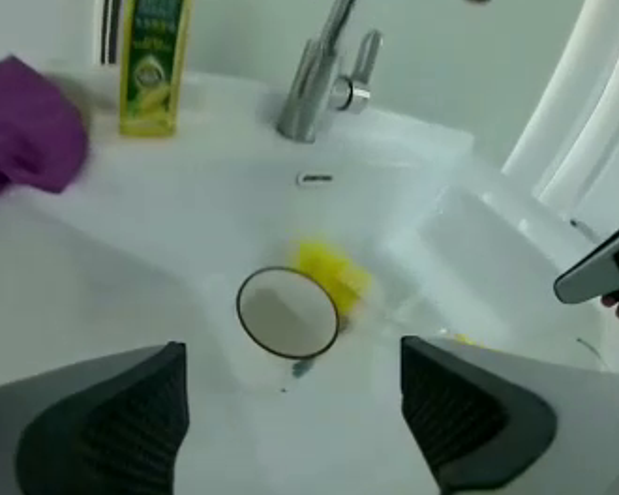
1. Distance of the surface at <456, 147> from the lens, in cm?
55.8 centimetres.
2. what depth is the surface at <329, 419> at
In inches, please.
9.6 inches.
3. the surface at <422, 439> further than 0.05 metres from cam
Yep.
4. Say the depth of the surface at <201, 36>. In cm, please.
33.0 centimetres.
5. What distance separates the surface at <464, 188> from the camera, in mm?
452 millimetres.
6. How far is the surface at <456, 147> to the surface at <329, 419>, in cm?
57.0 centimetres.
